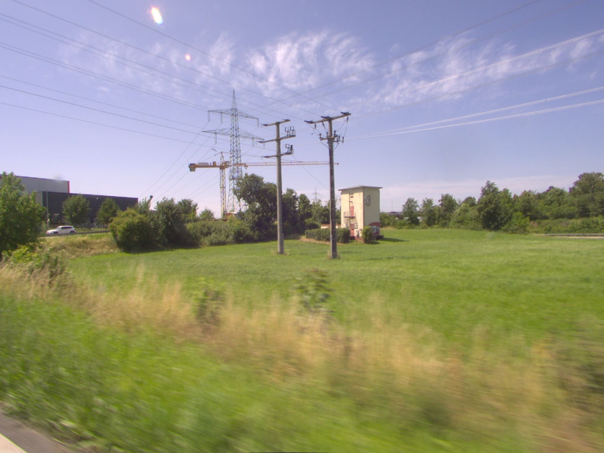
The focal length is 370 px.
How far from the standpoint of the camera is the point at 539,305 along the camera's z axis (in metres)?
14.1

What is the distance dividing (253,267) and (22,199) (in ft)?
95.0

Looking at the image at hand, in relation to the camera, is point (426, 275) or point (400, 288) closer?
point (400, 288)

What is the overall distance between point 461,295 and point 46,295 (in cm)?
1472

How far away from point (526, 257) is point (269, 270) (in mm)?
22431

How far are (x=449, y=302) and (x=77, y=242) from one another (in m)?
51.1

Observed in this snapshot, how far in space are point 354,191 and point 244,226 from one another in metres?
23.4

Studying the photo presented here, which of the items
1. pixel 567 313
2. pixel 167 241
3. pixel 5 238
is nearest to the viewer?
pixel 567 313

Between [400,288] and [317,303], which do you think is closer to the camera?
[317,303]

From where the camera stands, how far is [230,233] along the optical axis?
7434cm

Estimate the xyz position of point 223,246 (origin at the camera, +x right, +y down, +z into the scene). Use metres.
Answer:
(-14.11, 3.44, 65.96)

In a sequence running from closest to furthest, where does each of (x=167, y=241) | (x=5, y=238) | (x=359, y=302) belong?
(x=359, y=302)
(x=5, y=238)
(x=167, y=241)

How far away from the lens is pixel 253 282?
20.3 m

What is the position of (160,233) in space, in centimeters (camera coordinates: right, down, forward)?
(-2340, 103, 6028)

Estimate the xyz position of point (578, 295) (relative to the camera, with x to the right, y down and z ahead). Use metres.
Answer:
(11.30, 2.72, 15.61)

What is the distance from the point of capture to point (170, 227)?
64.1 m

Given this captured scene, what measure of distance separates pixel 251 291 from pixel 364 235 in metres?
54.4

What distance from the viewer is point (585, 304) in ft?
46.2

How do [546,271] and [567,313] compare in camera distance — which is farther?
[546,271]

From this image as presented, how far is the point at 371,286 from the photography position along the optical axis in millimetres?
17768

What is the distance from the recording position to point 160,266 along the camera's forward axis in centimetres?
2960

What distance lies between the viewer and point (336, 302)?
14.7 m

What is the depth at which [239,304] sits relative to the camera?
49.5 ft
